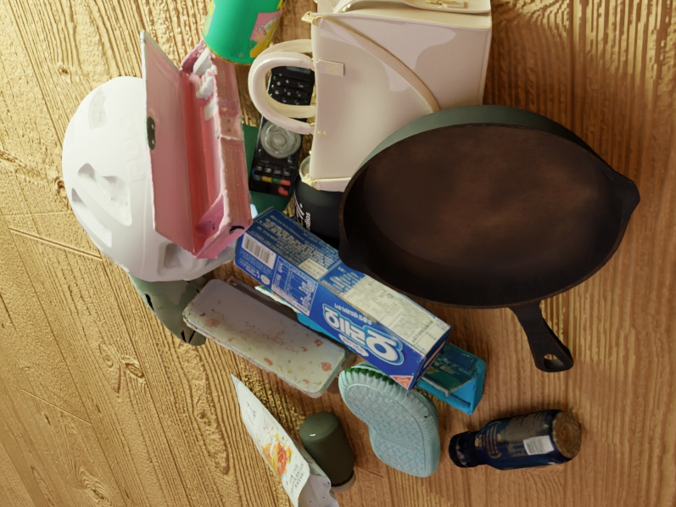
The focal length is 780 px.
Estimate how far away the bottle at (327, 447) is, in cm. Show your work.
Edge pixels: (311, 414), (348, 487)
True size: about 11.5 cm
Apparent size = sqrt((348 - 311)^2 + (487 - 414)^2) = 82 px
Depth = focal length * true size / apparent size = 780 * 11.5 / 82 = 109.4 cm
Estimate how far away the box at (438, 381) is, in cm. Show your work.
Edge pixels: (256, 286), (481, 399)
True size: about 27.9 cm
Apparent size = sqrt((481 - 256)^2 + (399 - 286)^2) = 252 px
Depth = focal length * true size / apparent size = 780 * 27.9 / 252 = 86.4 cm
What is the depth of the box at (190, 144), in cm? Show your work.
Edge pixels: (198, 43), (216, 258)
True size: about 21.8 cm
Apparent size = sqrt((216 - 198)^2 + (258 - 43)^2) = 216 px
Depth = focal length * true size / apparent size = 780 * 21.8 / 216 = 78.7 cm
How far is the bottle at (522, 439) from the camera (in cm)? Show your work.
Edge pixels: (448, 451), (581, 432)
True size: about 14.9 cm
Apparent size = sqrt((581 - 448)^2 + (451 - 432)^2) = 134 px
Depth = focal length * true size / apparent size = 780 * 14.9 / 134 = 86.7 cm
